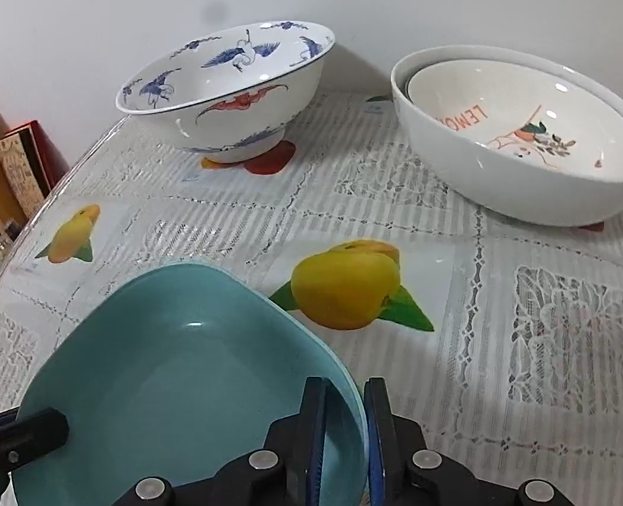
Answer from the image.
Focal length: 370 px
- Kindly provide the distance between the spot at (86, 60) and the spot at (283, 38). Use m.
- Looks like 0.314 metres.
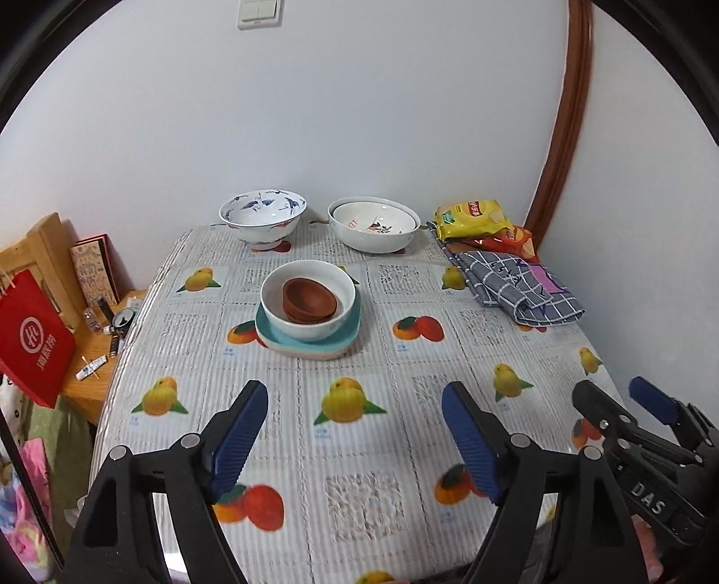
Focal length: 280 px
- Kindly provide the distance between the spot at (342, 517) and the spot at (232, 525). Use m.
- Looks like 0.115 metres.
